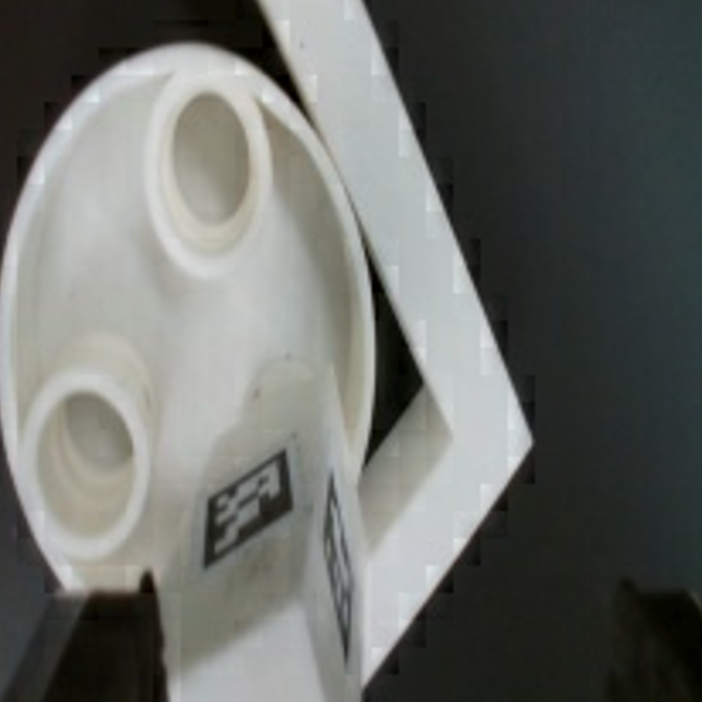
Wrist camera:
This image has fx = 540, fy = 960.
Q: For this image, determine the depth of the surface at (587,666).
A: 23.3 centimeters
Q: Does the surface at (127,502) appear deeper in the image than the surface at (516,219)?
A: No
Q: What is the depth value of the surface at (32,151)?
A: 15.7 centimeters
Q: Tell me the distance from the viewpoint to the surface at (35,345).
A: 14.9 centimeters
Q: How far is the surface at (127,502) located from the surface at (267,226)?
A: 6.1 centimeters
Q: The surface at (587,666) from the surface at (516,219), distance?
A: 11.9 centimeters
